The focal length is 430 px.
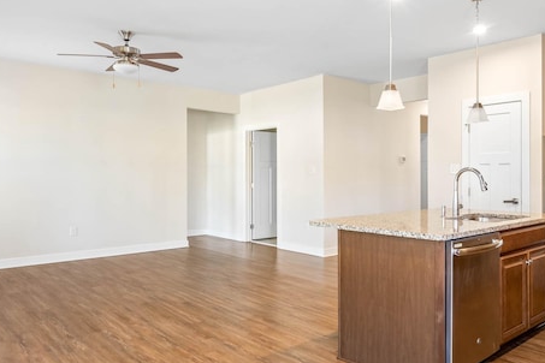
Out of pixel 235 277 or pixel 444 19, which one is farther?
pixel 235 277

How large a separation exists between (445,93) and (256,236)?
4277mm

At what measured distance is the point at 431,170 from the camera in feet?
17.2

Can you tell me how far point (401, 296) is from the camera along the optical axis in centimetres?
233

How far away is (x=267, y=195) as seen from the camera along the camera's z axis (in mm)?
8142

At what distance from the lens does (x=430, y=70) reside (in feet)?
17.3

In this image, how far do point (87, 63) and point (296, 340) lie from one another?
470 centimetres

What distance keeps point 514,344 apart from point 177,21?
4.00m

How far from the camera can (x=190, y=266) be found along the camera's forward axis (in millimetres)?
5790

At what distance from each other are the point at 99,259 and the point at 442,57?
538 centimetres

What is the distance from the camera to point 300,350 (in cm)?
287

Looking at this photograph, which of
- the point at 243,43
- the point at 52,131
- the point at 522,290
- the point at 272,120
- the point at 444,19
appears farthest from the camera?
the point at 272,120

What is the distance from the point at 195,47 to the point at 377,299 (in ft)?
12.5

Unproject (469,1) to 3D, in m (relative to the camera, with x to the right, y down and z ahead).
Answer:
(1.69, -1.53, 3.63)

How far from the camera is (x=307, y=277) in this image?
500cm

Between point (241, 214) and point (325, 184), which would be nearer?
point (325, 184)

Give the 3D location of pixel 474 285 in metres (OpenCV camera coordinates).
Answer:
(1.13, 0.58, 2.31)

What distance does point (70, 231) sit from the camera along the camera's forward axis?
635cm

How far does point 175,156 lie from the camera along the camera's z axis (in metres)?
7.38

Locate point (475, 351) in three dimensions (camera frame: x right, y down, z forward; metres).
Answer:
(1.15, 0.97, 2.34)

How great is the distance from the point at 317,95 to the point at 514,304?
437 cm

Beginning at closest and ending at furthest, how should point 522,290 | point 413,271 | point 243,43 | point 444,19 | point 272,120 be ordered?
point 413,271 → point 522,290 → point 444,19 → point 243,43 → point 272,120

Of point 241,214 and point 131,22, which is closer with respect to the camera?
point 131,22
